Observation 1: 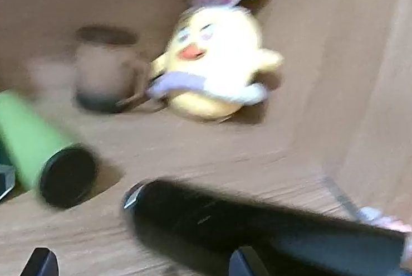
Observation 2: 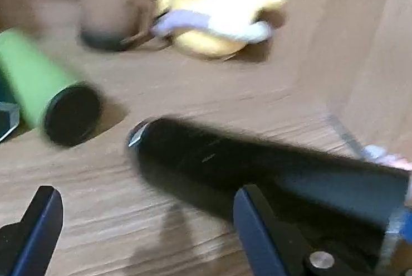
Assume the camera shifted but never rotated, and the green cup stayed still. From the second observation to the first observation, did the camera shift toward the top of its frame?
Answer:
yes
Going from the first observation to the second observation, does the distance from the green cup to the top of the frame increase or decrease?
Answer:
decrease
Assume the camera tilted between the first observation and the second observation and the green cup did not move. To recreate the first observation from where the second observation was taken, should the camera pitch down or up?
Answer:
up
